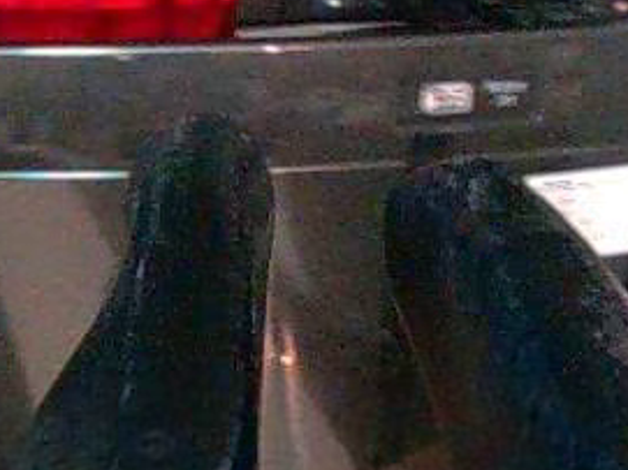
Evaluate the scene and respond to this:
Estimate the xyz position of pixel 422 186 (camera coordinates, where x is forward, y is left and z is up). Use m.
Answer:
(0.096, -0.011, 0.005)

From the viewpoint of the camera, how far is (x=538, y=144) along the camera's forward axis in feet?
1.123

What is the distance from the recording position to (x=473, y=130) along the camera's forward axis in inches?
13.17

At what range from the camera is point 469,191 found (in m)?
0.090

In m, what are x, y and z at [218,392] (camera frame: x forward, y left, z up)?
(0.064, 0.006, -0.010)

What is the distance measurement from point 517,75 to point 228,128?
9.60 inches

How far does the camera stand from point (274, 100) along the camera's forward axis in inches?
12.65

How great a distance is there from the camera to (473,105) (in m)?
0.329

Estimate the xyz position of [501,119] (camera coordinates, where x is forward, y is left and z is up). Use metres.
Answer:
(0.334, -0.066, 0.041)

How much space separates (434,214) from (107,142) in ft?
0.834

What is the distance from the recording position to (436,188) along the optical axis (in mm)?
94

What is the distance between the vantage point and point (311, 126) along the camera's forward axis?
1.076 feet

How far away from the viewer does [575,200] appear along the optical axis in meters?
0.362

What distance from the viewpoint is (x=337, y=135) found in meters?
0.331

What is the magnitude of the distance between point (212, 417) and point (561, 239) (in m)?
0.036
